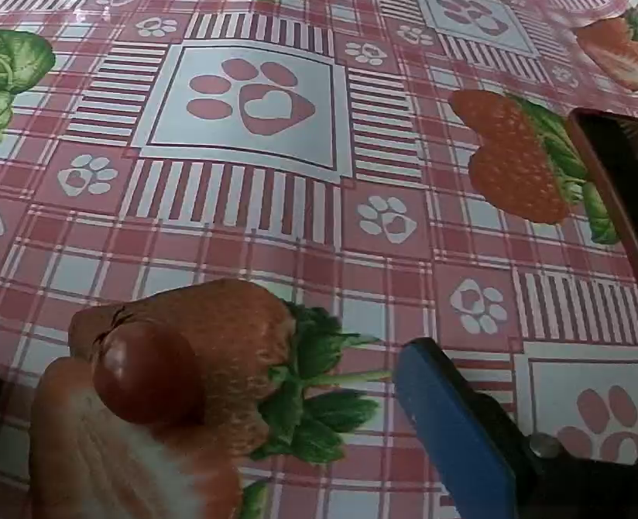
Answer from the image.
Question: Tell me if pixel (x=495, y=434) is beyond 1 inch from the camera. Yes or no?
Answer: Yes.

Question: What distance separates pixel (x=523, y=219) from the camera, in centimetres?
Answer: 16.6 centimetres.

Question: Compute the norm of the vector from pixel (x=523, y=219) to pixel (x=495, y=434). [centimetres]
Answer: 10.7 centimetres.

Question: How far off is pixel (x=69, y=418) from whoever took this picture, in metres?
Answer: 0.098 metres.

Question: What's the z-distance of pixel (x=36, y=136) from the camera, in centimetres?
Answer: 14.2 centimetres.

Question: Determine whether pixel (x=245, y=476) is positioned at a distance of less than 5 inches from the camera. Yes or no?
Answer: Yes.

